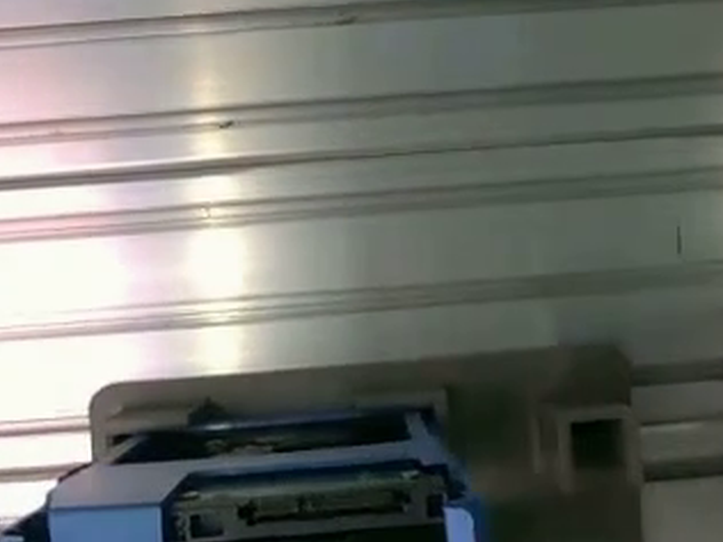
**What depth would a depth sensor at the camera report for point column 410, row 65 (m)? Format: JSON**
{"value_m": 0.378}

**Point column 410, row 65 is how far from point column 406, row 197 (m)? Format: JSON**
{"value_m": 0.056}

**If I'm looking through this camera, how far away is point column 406, row 197 (m)? Format: JSON**
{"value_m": 0.377}

**Report the depth value at point column 37, row 254. I need it in m. Format: JSON**
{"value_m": 0.376}

**point column 188, row 5 further than 0.6 m from cam
Format: JSON**
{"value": false}

**For this image, determine the depth of point column 705, row 181. I need it in m. Format: JSON**
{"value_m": 0.377}

